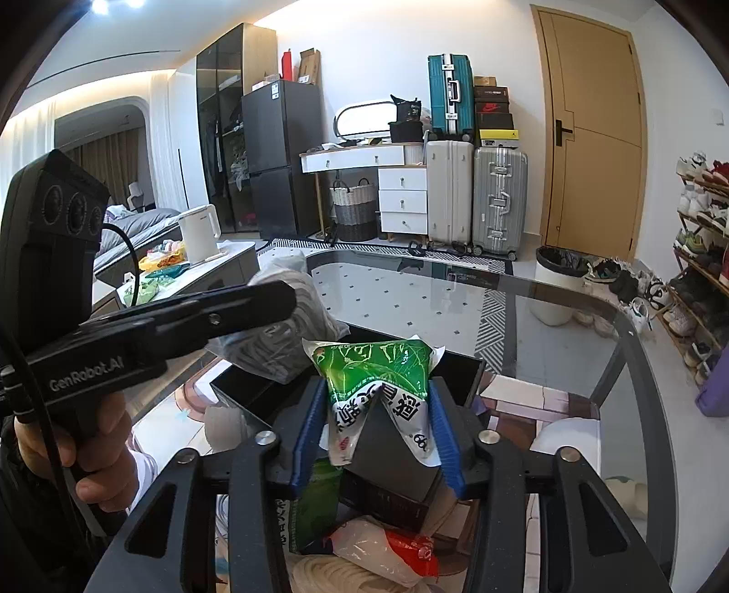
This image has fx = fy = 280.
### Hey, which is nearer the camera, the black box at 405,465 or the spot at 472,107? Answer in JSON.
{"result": "black box at 405,465"}

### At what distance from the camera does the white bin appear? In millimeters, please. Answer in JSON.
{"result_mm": 926}

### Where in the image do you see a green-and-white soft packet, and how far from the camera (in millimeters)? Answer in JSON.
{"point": [380, 382], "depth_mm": 110}

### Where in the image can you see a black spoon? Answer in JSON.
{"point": null}

